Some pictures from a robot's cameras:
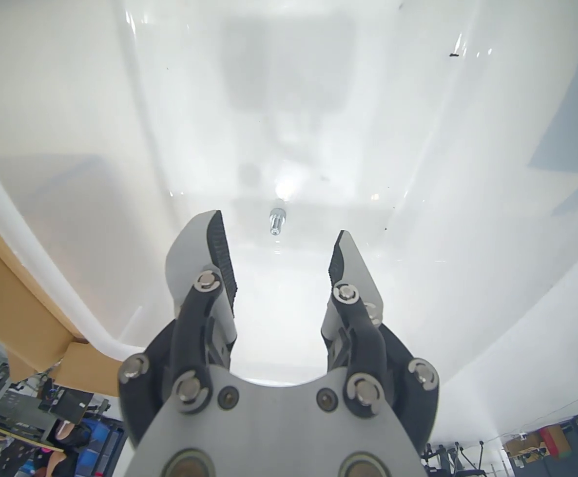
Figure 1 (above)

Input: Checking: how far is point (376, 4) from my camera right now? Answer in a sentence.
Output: That's 10.3 cm.
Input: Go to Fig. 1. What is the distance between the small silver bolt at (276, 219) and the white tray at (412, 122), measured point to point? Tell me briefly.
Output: Somewhere around 10.4 cm.
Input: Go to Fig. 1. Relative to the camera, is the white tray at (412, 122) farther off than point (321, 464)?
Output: Yes
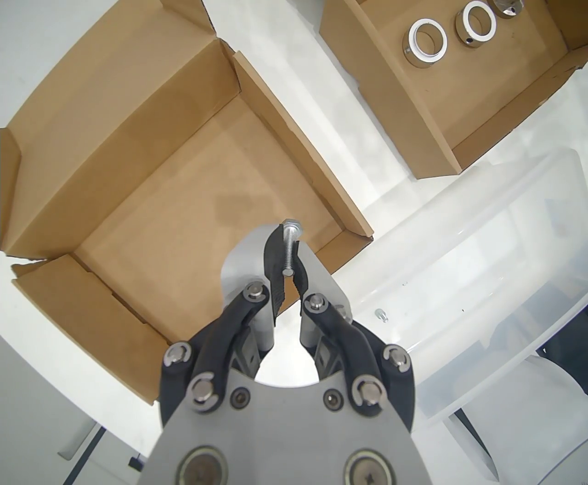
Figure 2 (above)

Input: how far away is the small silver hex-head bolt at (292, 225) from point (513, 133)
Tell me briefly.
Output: roughly 36.6 cm
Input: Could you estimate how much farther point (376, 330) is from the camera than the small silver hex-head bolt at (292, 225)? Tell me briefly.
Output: 18.3 cm farther.
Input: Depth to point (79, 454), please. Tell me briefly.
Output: Around 44.6 cm.
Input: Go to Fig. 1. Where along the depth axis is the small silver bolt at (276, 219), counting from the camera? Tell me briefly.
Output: Approximately 17.0 cm.
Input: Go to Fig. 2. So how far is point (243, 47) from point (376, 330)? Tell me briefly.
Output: 40.2 cm or so.
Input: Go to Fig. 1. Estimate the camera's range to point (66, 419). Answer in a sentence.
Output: It's roughly 236.3 cm from the lens.
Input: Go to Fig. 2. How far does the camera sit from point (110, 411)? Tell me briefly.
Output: Roughly 31.7 cm.
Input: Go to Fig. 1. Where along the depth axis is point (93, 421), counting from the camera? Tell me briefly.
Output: 326.1 cm or so.
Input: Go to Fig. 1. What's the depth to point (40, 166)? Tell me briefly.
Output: 15.8 cm.
